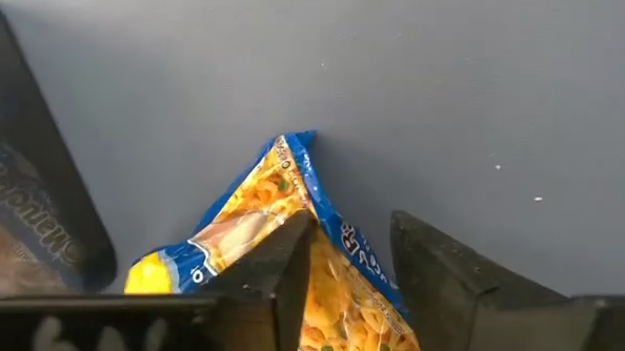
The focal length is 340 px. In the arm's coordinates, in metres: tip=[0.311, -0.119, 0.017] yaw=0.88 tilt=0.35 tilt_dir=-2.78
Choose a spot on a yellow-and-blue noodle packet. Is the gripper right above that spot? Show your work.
Yellow-and-blue noodle packet: at (334, 295)
Going straight down, the gripper lands at: (352, 224)
Offset right in the image ≈ -0.002 m
Offset up in the image ≈ -0.018 m
Image right, in the arm's axes = (cos(yaw), sin(yaw)) = (cos(0.88), sin(0.88)) = (0.637, 0.771)
Image up, in the arm's axes = (-sin(yaw), cos(yaw)) = (-0.771, 0.637)
Move = offset right × image right + offset up × image up = -0.002 × (0.637, 0.771) + (-0.018) × (-0.771, 0.637) = (0.013, -0.013) m
Goal = tip + move = (0.311, -0.119) + (0.013, -0.013) = (0.324, -0.132) m
Distance to move = √(0.013² + (-0.013)²) = 0.018 m
Lined up (within 0.02 m)? 0.018 < 0.02, so yes
